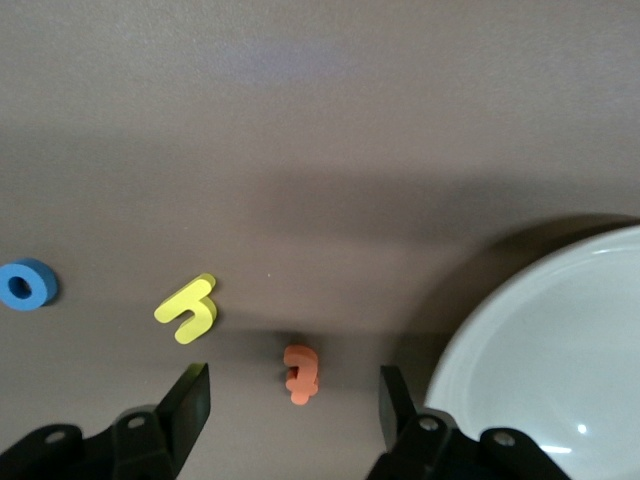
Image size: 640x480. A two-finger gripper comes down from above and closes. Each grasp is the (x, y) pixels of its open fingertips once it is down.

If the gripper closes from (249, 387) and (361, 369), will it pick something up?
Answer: Yes

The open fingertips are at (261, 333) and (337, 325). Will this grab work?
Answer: No

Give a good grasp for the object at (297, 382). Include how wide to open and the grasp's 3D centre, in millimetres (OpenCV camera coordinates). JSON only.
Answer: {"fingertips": [[266, 374], [339, 372]], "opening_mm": 38, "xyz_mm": [-10, 68, 198]}

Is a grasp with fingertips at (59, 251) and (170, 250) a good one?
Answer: No

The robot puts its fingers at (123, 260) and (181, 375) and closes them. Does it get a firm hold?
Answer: No

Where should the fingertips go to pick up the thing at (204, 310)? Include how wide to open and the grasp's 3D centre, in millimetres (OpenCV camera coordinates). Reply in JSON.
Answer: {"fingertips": [[163, 271], [226, 340]], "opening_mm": 46, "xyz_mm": [-62, 32, 188]}

